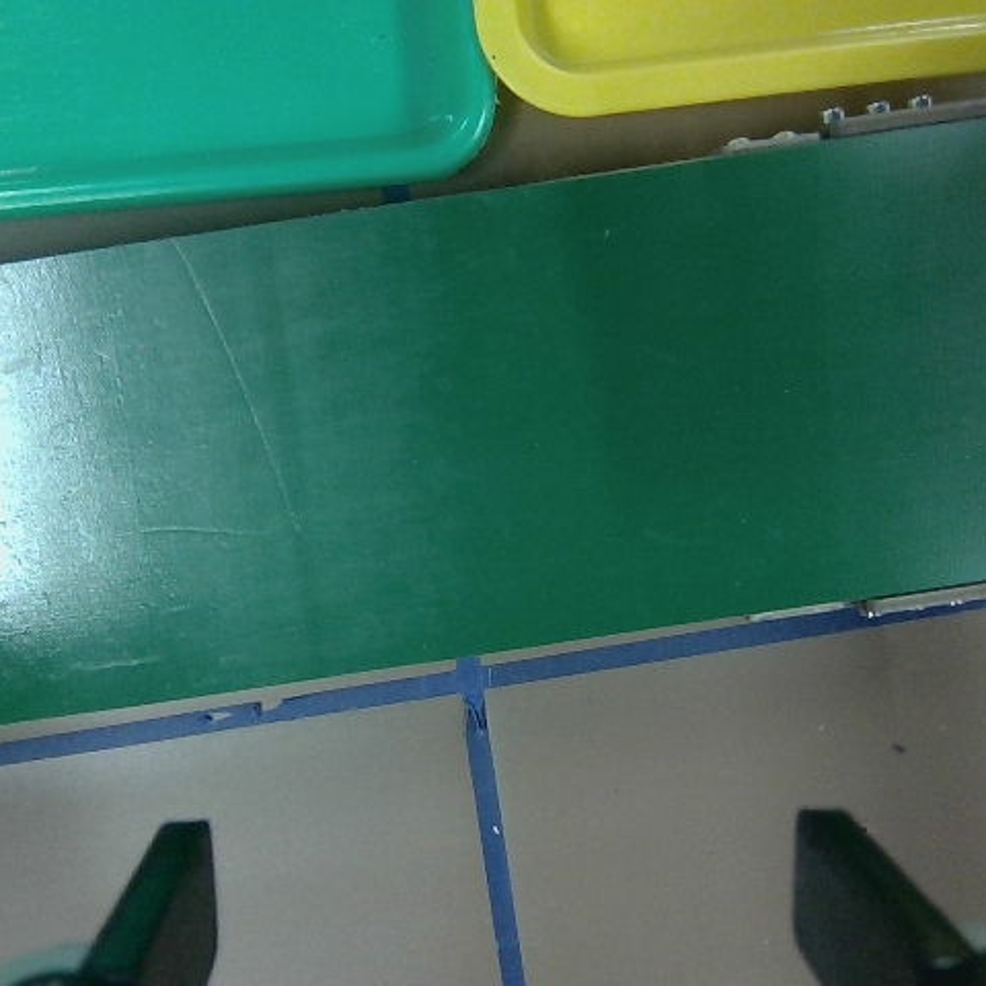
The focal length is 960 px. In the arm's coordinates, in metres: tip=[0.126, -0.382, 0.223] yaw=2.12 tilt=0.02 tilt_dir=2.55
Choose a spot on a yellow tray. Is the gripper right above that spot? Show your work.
Yellow tray: at (576, 56)
Spot straight below the gripper: (456, 615)
Offset right in the image ≈ 0.052 m
Offset up in the image ≈ 0.198 m
Image right, in the arm's axes = (cos(yaw), sin(yaw)) = (cos(2.12), sin(2.12)) = (-0.522, 0.853)
Image up, in the arm's axes = (-sin(yaw), cos(yaw)) = (-0.853, -0.522)
Move = offset right × image right + offset up × image up = 0.052 × (-0.522, 0.853) + 0.198 × (-0.853, -0.522) = (-0.196, -0.059) m
Target = tip + move = (0.126, -0.382) + (-0.196, -0.059) = (-0.070, -0.441) m
Length of the move = √((-0.196)² + (-0.059)²) = 0.205 m
Lined up (within 0.02 m)? 0.205 ≥ 0.02, so no
